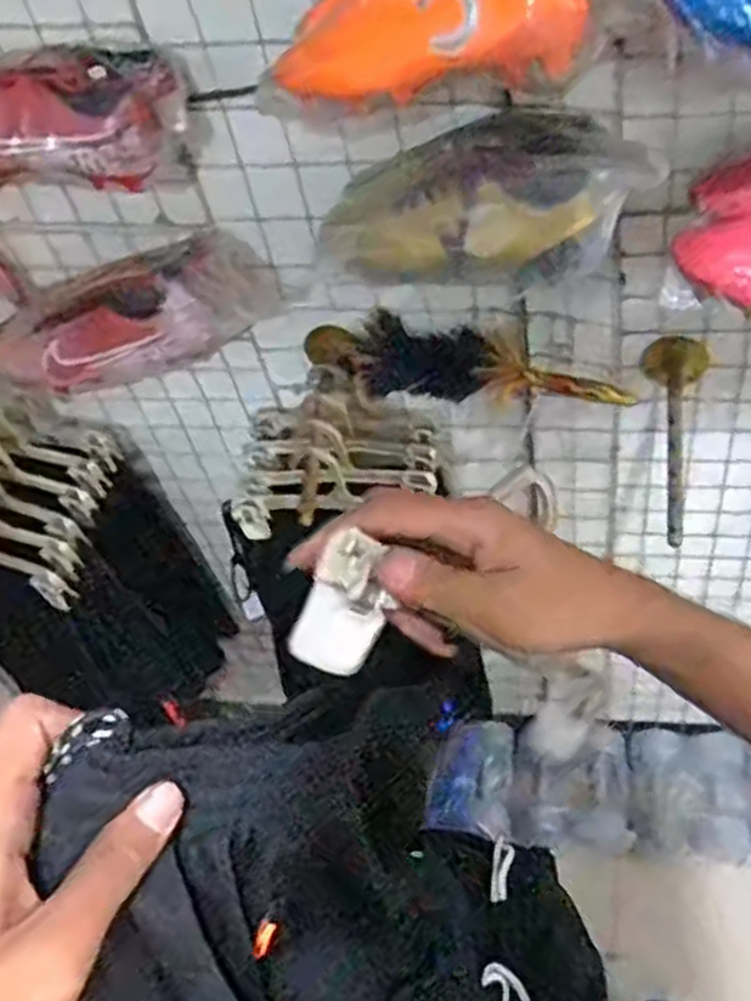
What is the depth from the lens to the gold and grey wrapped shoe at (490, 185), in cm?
72.7
